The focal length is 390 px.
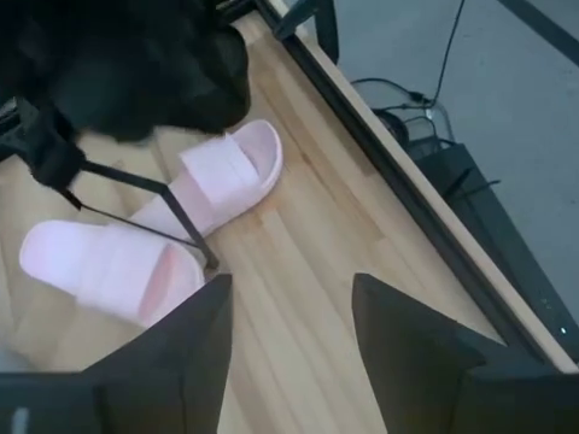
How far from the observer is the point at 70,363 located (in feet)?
1.415

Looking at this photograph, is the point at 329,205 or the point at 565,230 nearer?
the point at 329,205

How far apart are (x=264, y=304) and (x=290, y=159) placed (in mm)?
194

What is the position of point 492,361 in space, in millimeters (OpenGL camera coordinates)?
(32, -23, -63)

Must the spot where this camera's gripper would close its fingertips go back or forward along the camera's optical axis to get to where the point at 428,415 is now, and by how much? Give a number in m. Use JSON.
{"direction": "back", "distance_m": 0.038}

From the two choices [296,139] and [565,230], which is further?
[565,230]

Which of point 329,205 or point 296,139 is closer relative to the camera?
point 329,205

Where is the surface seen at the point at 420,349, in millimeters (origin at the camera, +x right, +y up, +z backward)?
(24, -24, -73)

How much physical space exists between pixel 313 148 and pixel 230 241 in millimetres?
165

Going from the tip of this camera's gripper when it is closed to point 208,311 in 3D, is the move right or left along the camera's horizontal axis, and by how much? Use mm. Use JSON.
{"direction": "left", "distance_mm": 19}

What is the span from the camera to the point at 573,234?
1247mm

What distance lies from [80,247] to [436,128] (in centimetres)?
131.9

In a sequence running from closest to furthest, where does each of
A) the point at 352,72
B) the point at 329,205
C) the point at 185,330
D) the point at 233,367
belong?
1. the point at 185,330
2. the point at 233,367
3. the point at 329,205
4. the point at 352,72

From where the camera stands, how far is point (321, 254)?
0.473 meters

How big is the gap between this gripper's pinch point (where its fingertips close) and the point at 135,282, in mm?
332

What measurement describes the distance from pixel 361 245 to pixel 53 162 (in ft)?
1.127

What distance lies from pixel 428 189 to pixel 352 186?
0.088 metres

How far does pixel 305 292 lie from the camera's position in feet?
1.510

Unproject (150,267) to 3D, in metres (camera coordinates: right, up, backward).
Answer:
(-0.146, -0.053, -0.400)

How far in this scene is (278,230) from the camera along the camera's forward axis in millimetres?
494

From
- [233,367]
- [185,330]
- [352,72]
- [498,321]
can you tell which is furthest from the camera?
[352,72]

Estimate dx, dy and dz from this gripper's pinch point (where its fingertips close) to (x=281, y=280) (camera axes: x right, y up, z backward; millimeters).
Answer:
(-13, -57, -361)

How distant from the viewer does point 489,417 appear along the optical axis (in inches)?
2.22

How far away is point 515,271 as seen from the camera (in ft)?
2.437

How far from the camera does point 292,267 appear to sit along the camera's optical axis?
474 mm

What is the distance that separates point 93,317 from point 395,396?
451mm

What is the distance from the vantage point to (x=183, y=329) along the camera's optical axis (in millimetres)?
70
